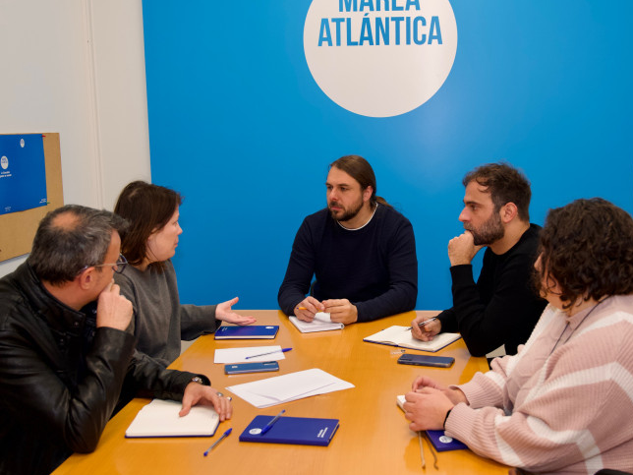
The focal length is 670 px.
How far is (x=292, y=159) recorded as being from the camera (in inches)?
159

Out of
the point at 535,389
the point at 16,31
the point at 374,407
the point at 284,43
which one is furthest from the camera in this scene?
the point at 284,43

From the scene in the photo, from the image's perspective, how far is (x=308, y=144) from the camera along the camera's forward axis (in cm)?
401

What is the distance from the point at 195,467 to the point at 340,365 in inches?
31.5

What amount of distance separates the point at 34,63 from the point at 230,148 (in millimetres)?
1146

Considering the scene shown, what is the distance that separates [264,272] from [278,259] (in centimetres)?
12

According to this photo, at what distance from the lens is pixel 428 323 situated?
251cm

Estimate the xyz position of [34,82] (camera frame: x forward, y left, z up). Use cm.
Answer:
(354, 146, 81)

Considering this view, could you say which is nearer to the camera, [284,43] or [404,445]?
[404,445]

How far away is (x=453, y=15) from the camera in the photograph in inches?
150

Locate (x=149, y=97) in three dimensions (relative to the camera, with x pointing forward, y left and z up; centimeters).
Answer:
(411, 101, 84)

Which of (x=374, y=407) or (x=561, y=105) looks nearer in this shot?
(x=374, y=407)

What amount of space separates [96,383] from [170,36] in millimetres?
2816

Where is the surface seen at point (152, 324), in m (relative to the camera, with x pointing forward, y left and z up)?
(2.48, 0.60, -0.32)

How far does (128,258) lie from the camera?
251 centimetres

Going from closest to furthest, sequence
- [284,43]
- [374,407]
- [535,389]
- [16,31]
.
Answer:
[535,389]
[374,407]
[16,31]
[284,43]

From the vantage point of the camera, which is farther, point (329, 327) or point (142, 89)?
point (142, 89)

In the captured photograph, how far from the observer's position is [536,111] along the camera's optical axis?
12.5 feet

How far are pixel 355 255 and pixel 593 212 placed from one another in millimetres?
1737

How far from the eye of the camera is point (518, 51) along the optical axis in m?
3.80

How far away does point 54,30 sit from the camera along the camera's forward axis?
12.3 feet

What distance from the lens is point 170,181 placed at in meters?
4.16

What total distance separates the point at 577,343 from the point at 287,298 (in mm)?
1682
